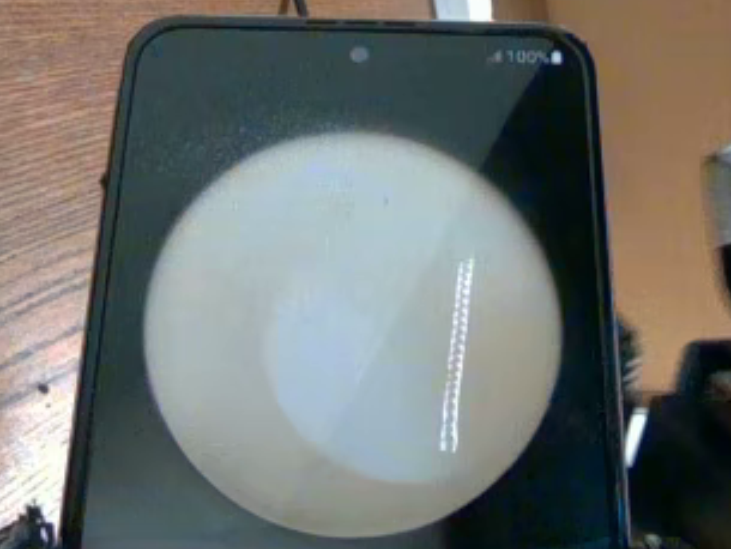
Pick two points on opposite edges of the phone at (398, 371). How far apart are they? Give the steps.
Real span ≈ 6.6 cm
Opposite edges: (82, 371), (617, 371)
Span in the image = 617 - 82 = 535 px
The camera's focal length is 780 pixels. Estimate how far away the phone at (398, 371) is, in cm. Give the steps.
Distance = focal length * real span / span in the image = 780 * 6.6 / 535 = 9.6 cm
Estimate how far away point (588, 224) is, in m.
0.101
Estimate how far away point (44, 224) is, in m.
0.215
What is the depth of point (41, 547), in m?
0.093
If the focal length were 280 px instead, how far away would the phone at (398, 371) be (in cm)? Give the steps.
Distance = focal length * real span / span in the image = 280 * 6.6 / 535 = 3.5 cm
